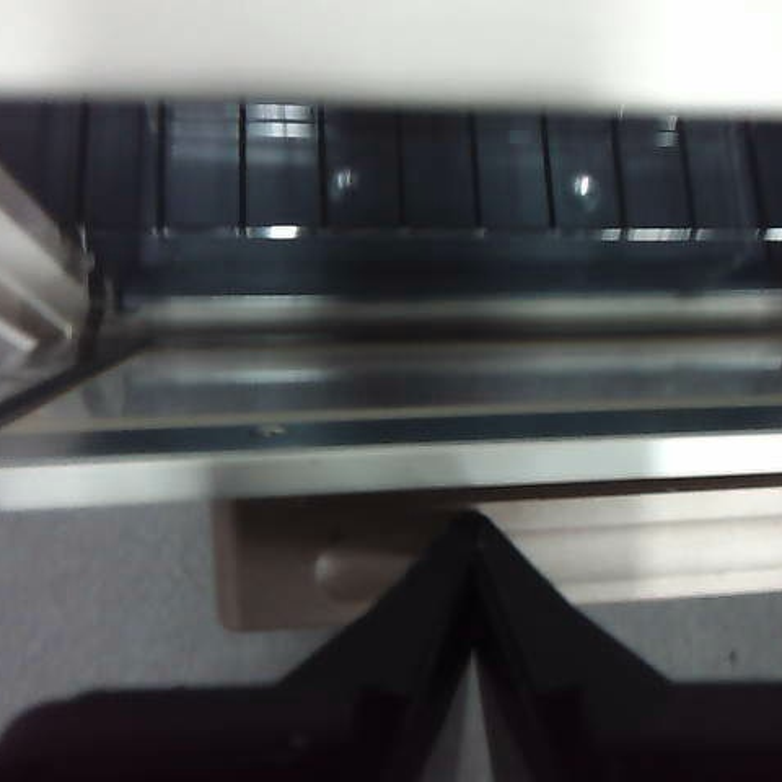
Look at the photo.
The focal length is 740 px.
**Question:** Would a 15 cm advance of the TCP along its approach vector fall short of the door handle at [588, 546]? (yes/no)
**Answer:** No.

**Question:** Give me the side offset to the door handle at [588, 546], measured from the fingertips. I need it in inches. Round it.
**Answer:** Right: 1 in.

